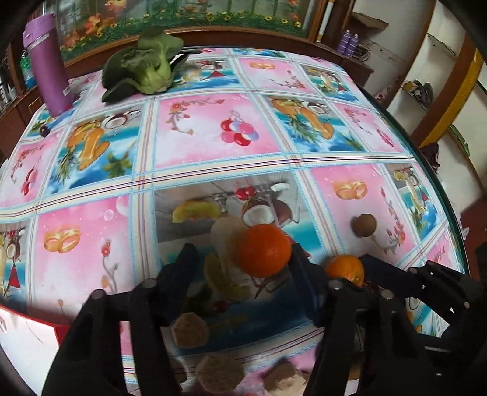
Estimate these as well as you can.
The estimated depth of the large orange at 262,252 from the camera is 101 mm.
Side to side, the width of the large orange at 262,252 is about 33 mm.
